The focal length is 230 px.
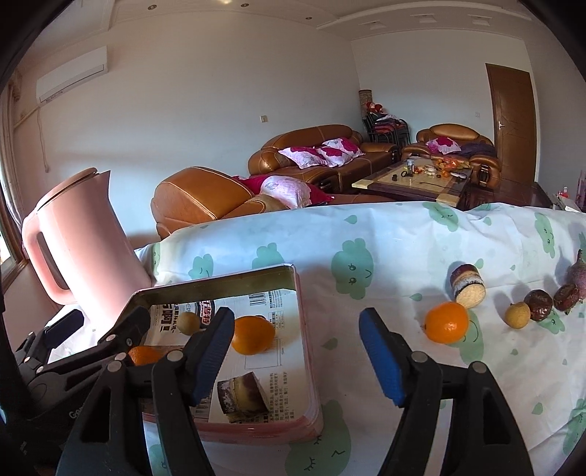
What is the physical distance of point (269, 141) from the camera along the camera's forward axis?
2530 millimetres

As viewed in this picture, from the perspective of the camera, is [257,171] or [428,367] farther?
[257,171]

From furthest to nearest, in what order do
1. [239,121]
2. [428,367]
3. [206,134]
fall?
[239,121] → [206,134] → [428,367]

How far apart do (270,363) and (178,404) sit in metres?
0.135

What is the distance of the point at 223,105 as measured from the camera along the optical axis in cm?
201.4

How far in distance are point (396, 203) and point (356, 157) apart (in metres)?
2.733

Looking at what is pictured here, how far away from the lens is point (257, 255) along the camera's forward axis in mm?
253

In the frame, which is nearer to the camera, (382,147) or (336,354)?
(336,354)

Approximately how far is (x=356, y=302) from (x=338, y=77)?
13.950ft

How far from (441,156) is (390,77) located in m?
2.026

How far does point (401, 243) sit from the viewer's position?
21.4 centimetres

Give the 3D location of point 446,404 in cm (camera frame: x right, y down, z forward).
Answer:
(10.8, 10.9, 10.6)

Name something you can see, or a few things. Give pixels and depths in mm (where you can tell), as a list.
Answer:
- cut brown cylinder (468, 281): 161 mm
- small yellow fruit (517, 315)
- purple fruit (577, 272)

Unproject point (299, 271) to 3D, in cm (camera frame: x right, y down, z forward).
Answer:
(0.5, 2.0, 24.1)

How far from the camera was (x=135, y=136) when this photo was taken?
59.13 inches

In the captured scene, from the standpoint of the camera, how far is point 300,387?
0.489 ft

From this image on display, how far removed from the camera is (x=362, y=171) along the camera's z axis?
2355 mm

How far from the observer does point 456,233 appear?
0.638 ft
